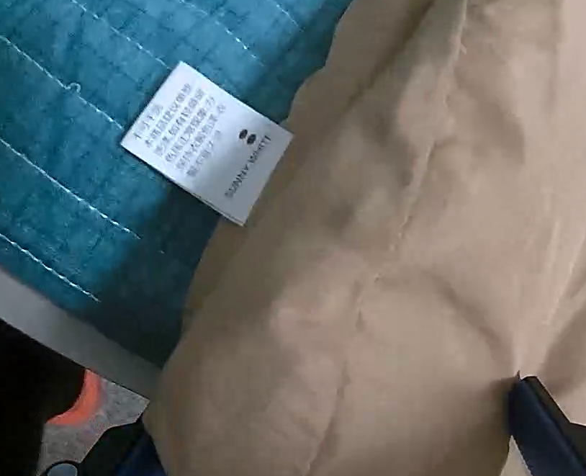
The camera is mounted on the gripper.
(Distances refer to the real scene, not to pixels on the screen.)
Q1. Kindly provide the distance between the spot at pixel (579, 389) and the spot at pixel (195, 212). Reply in plain English.
A1. That's roughly 12.8 cm.

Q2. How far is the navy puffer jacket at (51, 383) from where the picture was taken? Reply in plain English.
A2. I can't tell, because I don't see any navy puffer jacket.

